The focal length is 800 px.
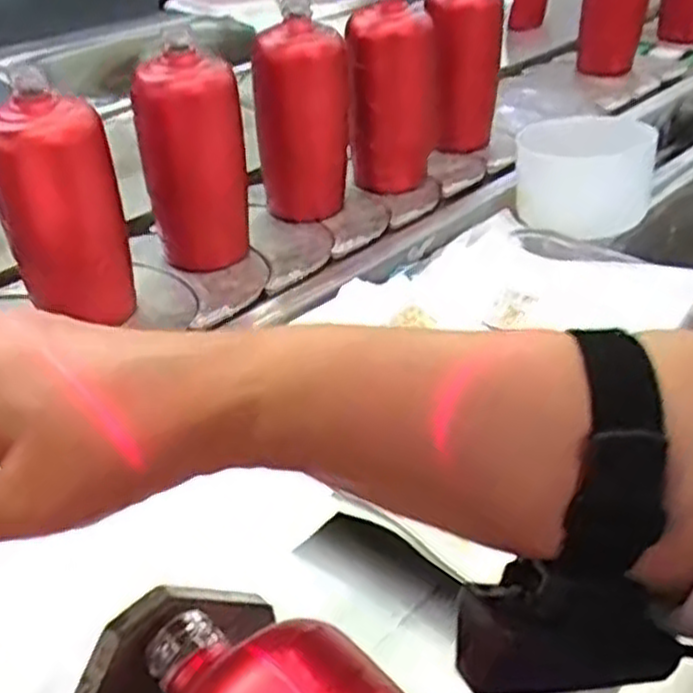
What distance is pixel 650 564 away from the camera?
0.247 m

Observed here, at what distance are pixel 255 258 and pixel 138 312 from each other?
127mm

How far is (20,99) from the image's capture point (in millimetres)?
542

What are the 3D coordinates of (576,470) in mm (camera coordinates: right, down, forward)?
(68, 36, 235)

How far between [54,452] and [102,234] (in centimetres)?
40.2

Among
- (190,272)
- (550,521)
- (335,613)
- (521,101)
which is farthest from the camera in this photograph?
(521,101)

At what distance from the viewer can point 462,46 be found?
847mm

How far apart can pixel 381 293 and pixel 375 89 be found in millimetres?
250

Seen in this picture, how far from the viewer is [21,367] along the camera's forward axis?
223 mm

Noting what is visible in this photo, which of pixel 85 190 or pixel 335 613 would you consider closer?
pixel 335 613

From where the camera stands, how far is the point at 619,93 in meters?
1.218

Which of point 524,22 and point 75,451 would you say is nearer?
point 75,451

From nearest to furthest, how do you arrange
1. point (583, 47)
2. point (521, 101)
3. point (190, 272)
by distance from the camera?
point (190, 272) < point (521, 101) < point (583, 47)

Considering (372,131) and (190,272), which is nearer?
(190,272)

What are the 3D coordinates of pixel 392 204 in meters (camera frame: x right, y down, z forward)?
(0.047, -0.144, 0.811)

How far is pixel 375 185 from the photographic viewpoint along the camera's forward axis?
84.2 cm

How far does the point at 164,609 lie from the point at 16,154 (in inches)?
15.16

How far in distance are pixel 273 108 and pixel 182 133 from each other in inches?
4.59

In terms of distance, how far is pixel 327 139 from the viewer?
75.0 cm

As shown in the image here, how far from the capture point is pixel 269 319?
0.628 meters

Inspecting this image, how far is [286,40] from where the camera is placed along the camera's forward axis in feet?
2.303

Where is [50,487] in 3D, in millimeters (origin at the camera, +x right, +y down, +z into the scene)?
(-81, 39, 218)

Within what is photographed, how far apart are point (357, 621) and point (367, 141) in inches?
20.47
